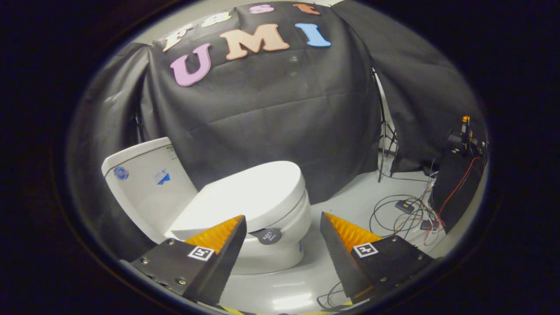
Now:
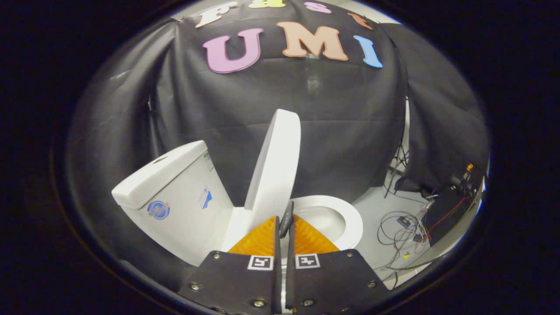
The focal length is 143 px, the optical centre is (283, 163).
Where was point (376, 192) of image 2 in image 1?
[368, 177]
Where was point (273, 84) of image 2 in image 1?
[224, 85]
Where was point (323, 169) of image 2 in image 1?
[288, 154]
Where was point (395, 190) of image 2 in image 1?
[391, 172]
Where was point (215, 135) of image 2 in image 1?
[188, 137]
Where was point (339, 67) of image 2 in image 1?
[282, 55]
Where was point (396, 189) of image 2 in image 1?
[392, 171]
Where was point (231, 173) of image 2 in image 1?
[205, 169]
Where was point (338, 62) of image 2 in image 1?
[280, 51]
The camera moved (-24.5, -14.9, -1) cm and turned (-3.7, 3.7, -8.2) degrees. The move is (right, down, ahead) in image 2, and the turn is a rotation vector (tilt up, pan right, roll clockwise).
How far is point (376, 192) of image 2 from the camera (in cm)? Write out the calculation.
Match in image 1: (368, 177)
Lens distortion: too large to triangulate
Estimated depth ≈ 115.2 cm
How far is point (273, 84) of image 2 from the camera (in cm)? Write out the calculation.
Match in image 1: (224, 85)
Lens distortion: too large to triangulate
Estimated depth ≈ 60.9 cm
